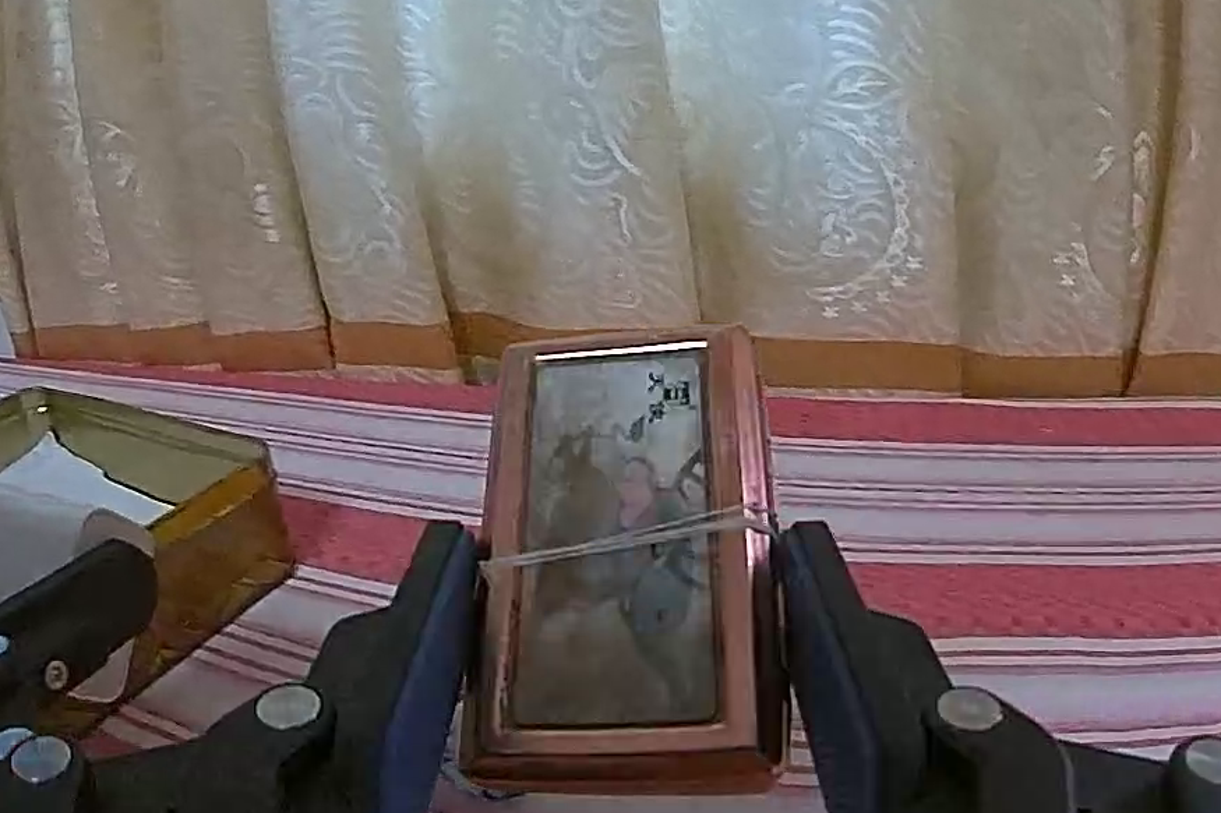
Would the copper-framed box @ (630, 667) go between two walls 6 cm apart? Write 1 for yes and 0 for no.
1
